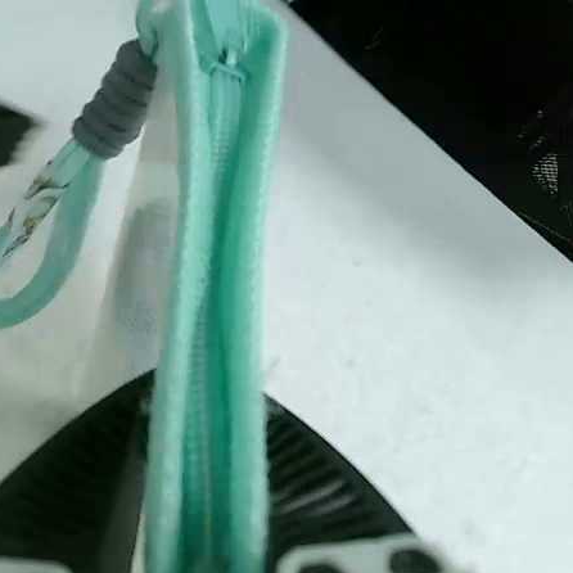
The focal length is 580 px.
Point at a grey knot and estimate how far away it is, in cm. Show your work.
Location: (108, 125)
Opposite edges: (92, 151), (149, 58)
Apparent size = sqrt((149 - 92)^2 + (151 - 58)^2) = 109 px
Actual size: about 2.8 cm
Distance from the camera = focal length * actual size / apparent size = 580 * 2.8 / 109 = 14.9 cm
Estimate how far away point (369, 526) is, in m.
0.086
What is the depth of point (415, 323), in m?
0.419
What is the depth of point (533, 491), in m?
0.382
